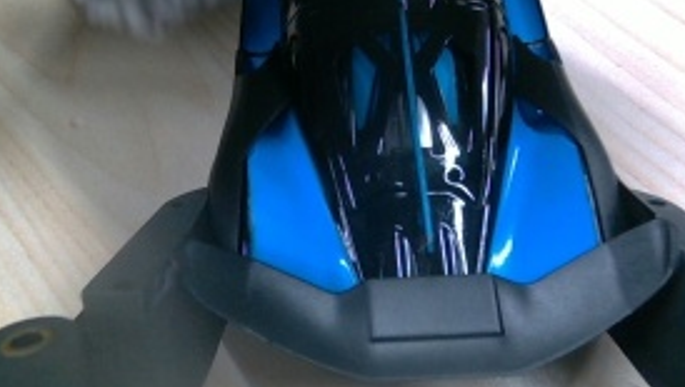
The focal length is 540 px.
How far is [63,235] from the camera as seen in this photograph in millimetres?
115

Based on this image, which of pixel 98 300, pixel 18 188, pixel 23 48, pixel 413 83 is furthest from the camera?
pixel 23 48

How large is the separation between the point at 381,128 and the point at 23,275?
0.080 m

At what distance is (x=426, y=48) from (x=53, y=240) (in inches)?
3.36

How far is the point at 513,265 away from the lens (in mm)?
69

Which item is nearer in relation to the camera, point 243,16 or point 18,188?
point 243,16

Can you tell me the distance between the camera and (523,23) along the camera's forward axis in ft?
0.319

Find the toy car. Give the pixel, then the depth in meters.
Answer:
(413, 126), 0.079 meters

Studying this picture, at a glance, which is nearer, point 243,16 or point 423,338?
point 423,338

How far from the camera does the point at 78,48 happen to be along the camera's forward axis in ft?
0.464

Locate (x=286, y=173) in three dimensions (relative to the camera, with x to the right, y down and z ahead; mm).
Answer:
(-8, -3, 79)

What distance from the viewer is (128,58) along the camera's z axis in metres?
0.139

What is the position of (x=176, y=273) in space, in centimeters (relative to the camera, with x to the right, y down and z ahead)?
(-2.1, 1.0, 6.9)

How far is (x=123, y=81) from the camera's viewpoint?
5.31 inches

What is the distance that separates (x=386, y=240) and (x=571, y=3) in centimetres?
10.4

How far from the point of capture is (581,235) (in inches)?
2.77

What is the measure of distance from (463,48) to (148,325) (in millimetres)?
60

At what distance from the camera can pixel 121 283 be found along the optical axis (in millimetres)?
63
